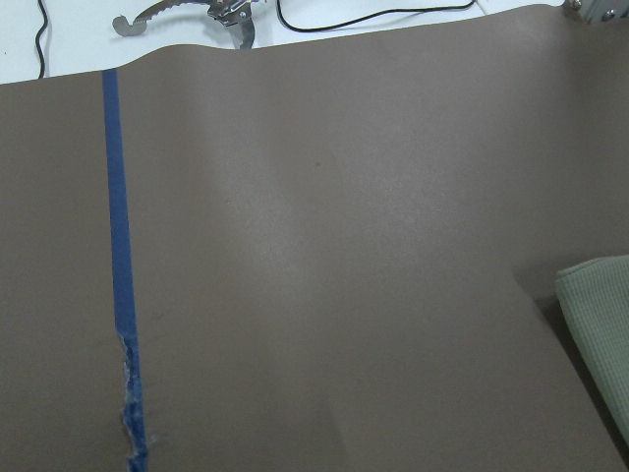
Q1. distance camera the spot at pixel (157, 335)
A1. 22.9 cm

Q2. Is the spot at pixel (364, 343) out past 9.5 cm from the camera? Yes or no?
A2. yes

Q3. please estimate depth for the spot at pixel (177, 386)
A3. 21.7 cm

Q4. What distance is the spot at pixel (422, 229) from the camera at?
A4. 26.6 cm

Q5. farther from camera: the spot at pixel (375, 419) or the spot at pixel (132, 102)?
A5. the spot at pixel (132, 102)

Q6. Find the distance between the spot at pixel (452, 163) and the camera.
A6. 29.2 cm

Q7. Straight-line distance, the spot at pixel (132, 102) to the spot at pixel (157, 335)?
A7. 16.7 cm

